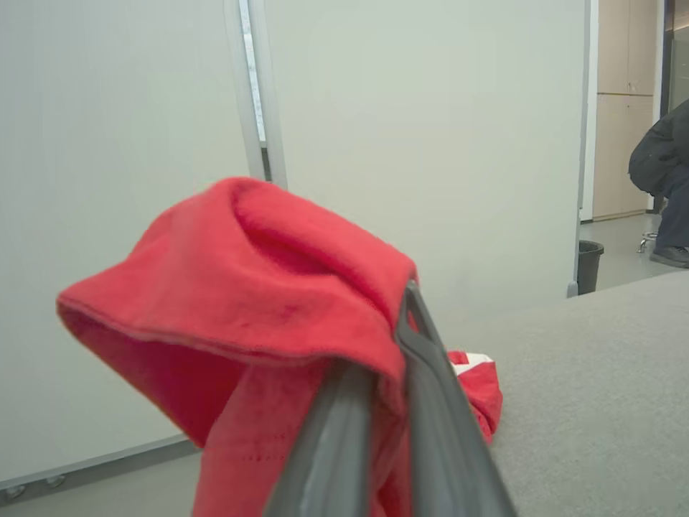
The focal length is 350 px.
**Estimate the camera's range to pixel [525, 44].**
Estimated at 0.966 m.

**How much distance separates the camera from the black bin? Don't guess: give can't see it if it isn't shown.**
1.281 m, roughly.

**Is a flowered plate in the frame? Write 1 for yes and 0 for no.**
0

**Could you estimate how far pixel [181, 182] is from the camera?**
Its depth is about 0.811 m.

